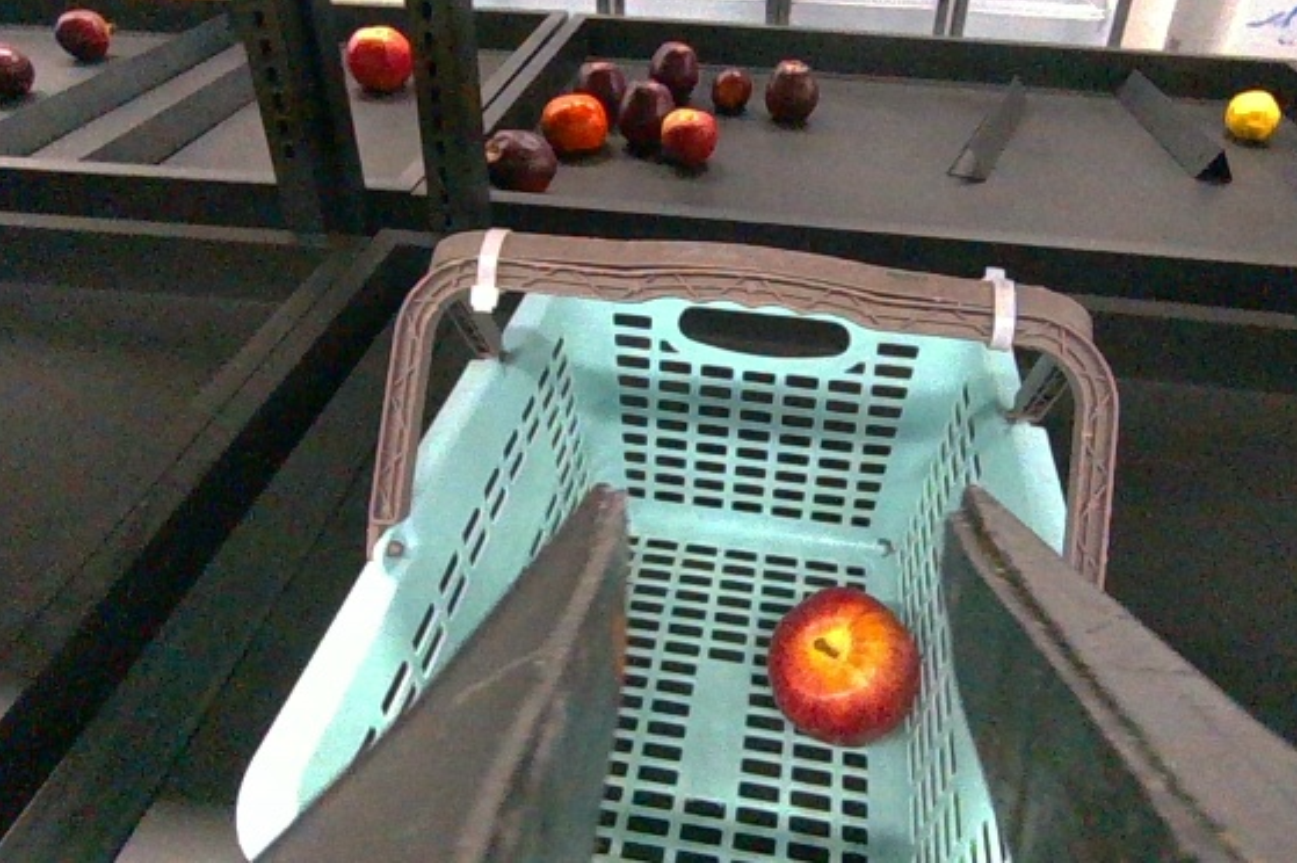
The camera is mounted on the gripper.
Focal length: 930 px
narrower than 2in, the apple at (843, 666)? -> no
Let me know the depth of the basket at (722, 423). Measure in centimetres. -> 58.7cm
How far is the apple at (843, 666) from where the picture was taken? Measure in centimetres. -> 48.7cm
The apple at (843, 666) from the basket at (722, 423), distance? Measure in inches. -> 6.5in
